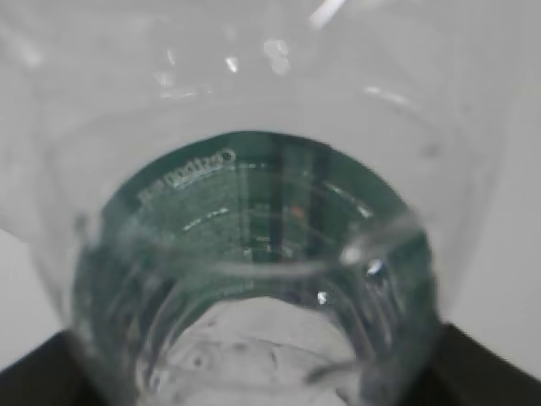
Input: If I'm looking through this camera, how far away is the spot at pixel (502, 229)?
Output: 0.372 m
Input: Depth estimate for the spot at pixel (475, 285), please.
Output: 0.390 m
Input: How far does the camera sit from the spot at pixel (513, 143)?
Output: 0.351 m
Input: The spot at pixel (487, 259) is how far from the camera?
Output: 0.382 m
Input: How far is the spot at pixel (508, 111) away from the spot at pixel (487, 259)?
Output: 0.113 m
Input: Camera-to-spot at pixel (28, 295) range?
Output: 0.384 m
